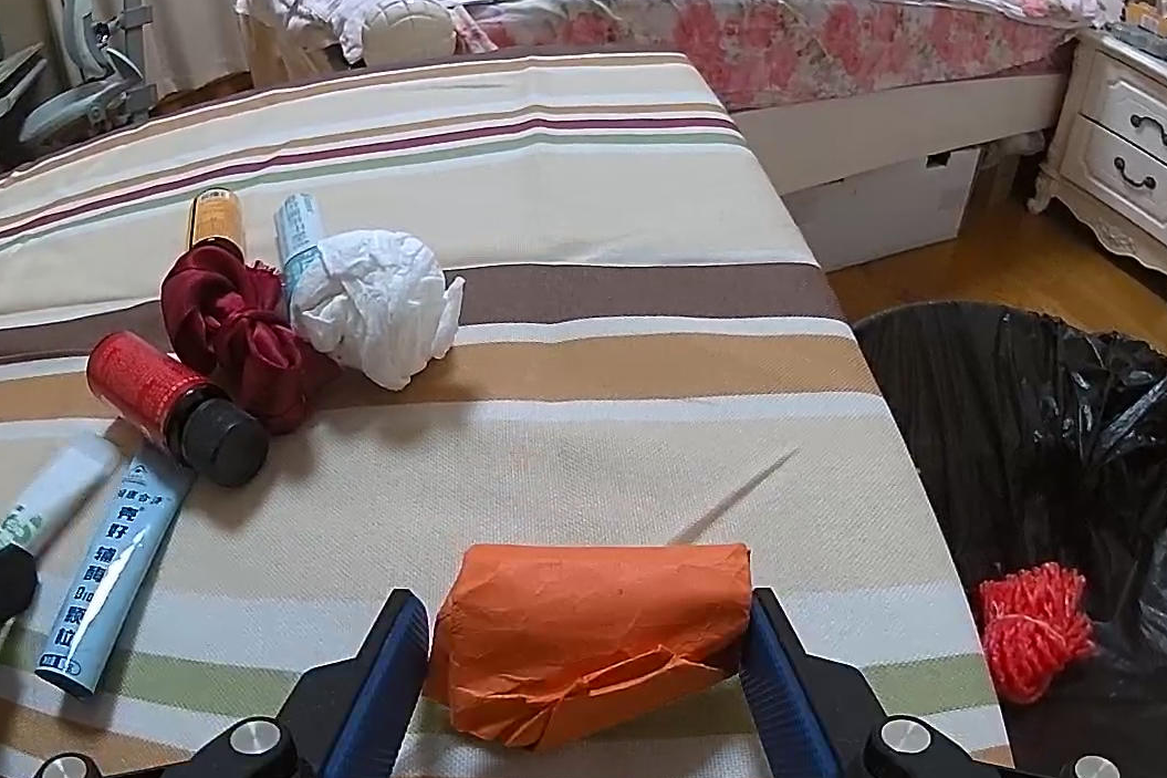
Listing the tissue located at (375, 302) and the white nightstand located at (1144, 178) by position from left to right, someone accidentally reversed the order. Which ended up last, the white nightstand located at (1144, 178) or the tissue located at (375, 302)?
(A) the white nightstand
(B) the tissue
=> (B)
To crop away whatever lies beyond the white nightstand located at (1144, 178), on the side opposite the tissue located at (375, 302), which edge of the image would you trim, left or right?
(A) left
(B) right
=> (B)
